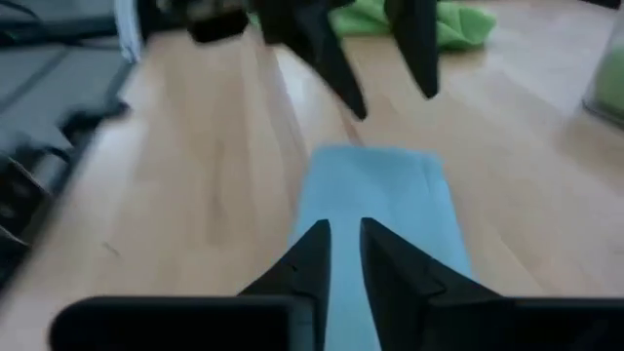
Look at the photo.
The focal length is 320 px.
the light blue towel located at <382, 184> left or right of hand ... right
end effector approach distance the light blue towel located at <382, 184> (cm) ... 11
